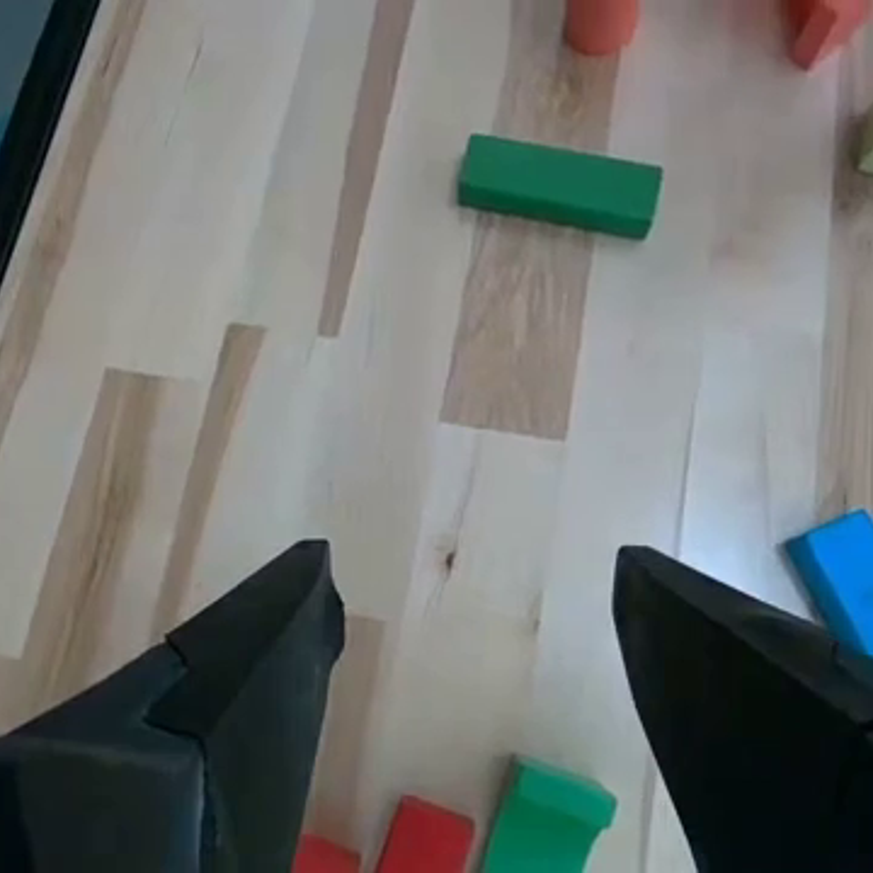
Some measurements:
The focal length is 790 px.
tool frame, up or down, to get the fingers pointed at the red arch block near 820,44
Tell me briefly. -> Shift up.
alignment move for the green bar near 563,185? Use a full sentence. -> In the wrist camera view, aligning the jaws with the green bar near 563,185 takes a move of 5 cm to the right and 4 cm up.
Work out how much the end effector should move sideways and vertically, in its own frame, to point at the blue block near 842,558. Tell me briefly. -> Move 13 cm to the right and 7 cm down.
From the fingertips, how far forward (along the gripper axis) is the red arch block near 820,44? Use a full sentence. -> For the fingertips to be even with the red arch block near 820,44, the arm must advance 24 cm.
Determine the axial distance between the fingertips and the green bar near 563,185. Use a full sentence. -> Along where the gripper points, the separation between its tips and the green bar near 563,185 is 21 cm.
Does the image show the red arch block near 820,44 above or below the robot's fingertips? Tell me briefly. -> The red arch block near 820,44 appears above the robot's fingertips in the image.
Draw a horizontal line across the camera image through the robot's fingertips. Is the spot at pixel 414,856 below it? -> Yes.
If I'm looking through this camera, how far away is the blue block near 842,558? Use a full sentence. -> The blue block near 842,558 is at a depth of 25 cm.
